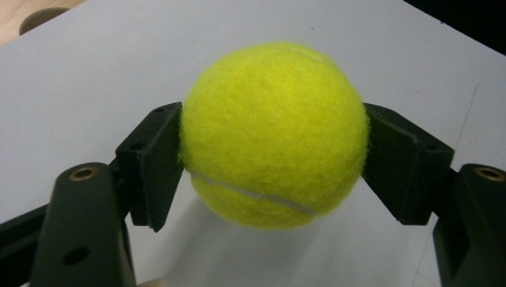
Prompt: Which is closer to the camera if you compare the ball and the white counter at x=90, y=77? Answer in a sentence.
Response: The nearer to the camera, of the ball and the white counter, is the ball.

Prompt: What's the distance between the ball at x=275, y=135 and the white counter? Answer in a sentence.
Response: distance from the ball to the white counter is roughly 6.1 inches

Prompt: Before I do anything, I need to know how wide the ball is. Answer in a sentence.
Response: The ball has a width of 2.7 inches.

